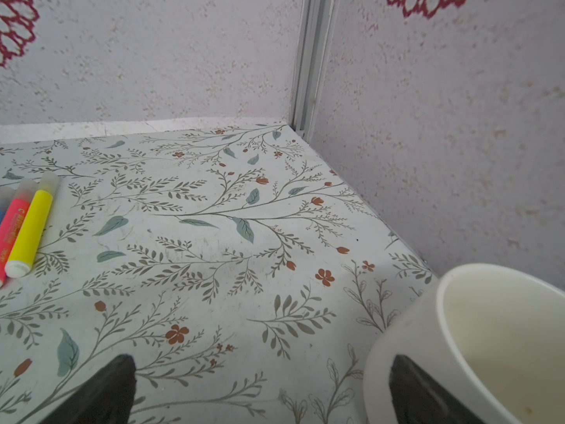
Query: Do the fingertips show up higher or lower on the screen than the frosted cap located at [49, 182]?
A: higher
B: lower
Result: B
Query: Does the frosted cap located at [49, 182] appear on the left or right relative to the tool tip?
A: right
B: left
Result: B
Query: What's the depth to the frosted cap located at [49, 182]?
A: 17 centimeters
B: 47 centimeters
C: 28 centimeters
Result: C
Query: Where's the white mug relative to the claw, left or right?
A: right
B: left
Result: A
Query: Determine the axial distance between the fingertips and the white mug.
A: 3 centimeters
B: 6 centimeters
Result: A
